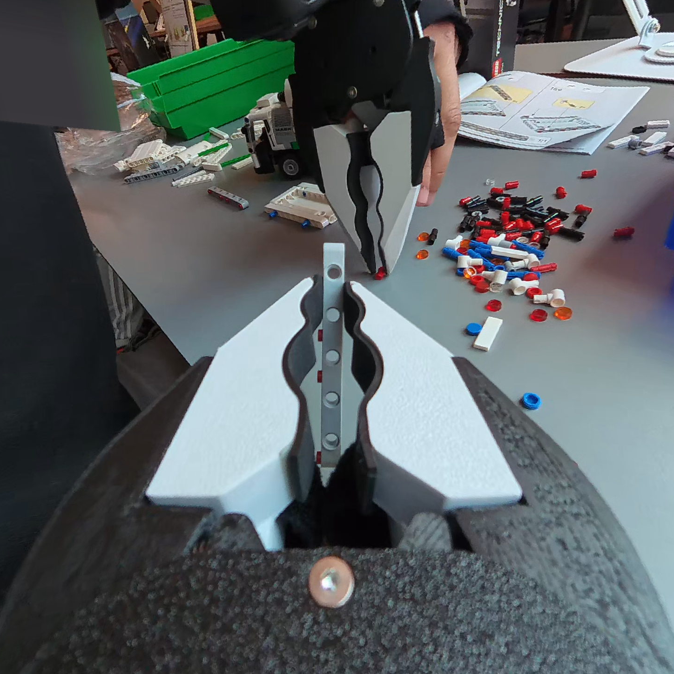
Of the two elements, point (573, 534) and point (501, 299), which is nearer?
point (573, 534)

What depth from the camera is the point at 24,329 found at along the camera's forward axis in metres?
0.186

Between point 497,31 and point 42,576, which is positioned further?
point 497,31

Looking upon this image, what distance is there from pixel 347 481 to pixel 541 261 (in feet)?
0.632

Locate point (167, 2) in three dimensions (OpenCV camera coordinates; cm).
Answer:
(-54.2, -108.1, 116.7)

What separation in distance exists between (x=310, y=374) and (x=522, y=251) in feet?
0.541

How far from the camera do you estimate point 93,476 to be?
6.8cm

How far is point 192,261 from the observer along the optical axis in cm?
34.8

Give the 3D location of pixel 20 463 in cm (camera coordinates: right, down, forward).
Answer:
(-15.2, 6.0, 18.4)

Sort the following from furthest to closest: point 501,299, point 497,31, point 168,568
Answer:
1. point 497,31
2. point 501,299
3. point 168,568

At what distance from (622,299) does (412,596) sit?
0.229 metres

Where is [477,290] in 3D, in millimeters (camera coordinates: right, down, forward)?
(91, -31, 240)

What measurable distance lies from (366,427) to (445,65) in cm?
24.1

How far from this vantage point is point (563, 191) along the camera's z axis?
0.290 metres

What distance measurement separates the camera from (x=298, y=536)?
6.18 inches

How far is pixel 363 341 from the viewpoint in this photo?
0.332ft

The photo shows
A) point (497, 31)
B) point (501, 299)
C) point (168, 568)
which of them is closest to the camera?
point (168, 568)

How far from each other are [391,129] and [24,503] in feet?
0.893

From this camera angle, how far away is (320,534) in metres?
0.155

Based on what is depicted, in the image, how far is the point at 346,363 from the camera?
223 mm

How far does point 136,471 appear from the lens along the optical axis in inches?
2.72

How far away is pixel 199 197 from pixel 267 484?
1.515ft
